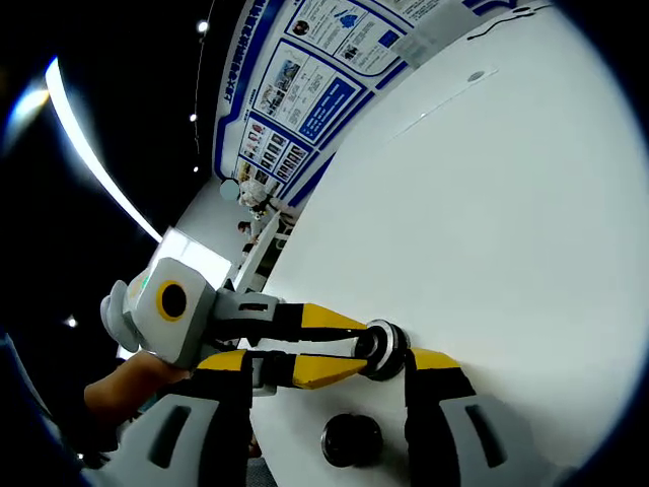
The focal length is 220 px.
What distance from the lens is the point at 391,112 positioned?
50.6cm

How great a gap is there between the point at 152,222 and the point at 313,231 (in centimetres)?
430.0

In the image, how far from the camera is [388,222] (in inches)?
9.37

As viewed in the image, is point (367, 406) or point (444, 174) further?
point (444, 174)

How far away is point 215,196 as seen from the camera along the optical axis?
4.084m

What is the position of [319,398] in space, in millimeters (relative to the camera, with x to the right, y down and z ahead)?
(-8, 139, 169)

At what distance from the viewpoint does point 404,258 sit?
18.5cm

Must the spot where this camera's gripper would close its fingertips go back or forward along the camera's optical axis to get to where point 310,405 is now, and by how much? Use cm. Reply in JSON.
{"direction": "forward", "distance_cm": 4.7}

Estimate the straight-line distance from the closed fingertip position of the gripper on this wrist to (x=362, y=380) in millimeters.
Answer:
49

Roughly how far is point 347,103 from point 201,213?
141.69 inches

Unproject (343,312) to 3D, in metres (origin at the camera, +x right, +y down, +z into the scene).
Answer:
(0.016, 0.065, 0.221)

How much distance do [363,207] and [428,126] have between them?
0.574ft

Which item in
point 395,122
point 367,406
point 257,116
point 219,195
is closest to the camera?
point 367,406

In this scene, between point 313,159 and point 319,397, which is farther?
point 313,159

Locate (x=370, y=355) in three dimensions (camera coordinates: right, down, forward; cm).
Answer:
(2.8, 6.8, 12.7)

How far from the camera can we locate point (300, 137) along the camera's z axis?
101.09 inches

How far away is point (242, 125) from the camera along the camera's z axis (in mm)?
2592

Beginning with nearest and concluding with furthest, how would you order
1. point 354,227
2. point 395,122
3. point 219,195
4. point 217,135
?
point 354,227 → point 395,122 → point 217,135 → point 219,195

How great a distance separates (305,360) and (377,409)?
6.3 cm

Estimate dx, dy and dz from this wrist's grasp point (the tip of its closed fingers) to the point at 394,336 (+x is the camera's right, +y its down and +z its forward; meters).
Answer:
(0.039, -0.007, 0.000)

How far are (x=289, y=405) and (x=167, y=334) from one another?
0.542 feet

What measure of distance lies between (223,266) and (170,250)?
1214mm

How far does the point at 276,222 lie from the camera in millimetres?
2055

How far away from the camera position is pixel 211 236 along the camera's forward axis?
154.72 inches

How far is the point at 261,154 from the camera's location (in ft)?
10.188

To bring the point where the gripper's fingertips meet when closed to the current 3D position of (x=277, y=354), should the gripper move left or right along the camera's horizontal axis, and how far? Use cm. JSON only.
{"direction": "left", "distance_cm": 4.0}

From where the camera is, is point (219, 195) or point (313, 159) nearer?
point (313, 159)
